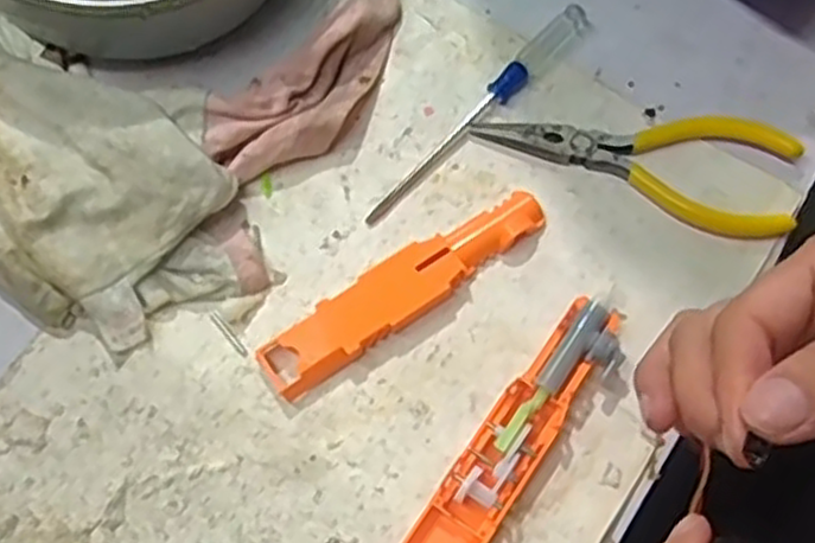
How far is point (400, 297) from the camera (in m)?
0.32
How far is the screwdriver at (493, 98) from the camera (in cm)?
35.3
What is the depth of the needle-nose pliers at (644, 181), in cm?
34.7
